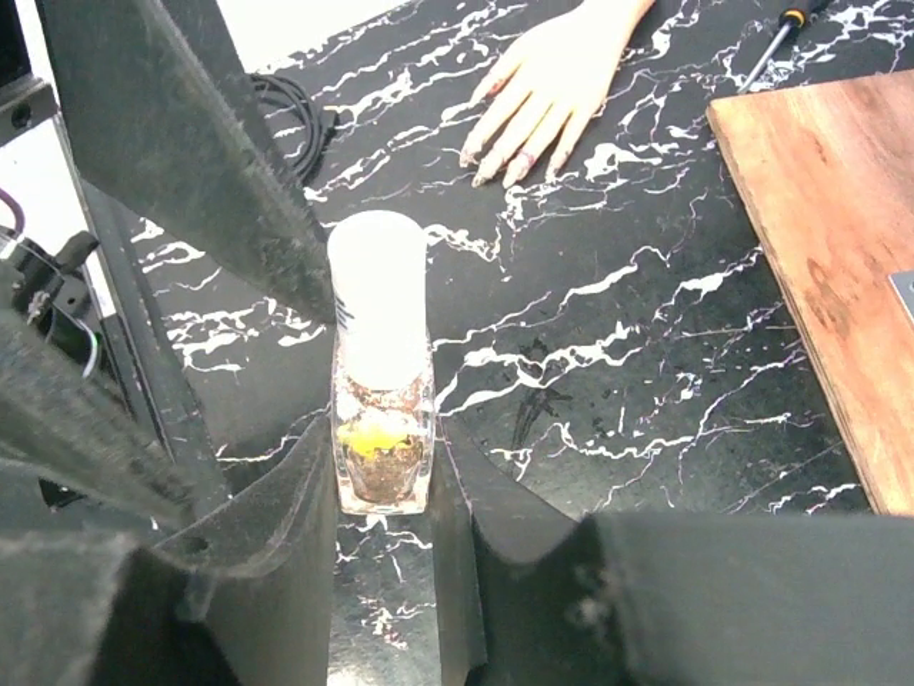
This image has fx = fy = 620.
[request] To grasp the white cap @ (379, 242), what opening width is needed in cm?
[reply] 1.5 cm
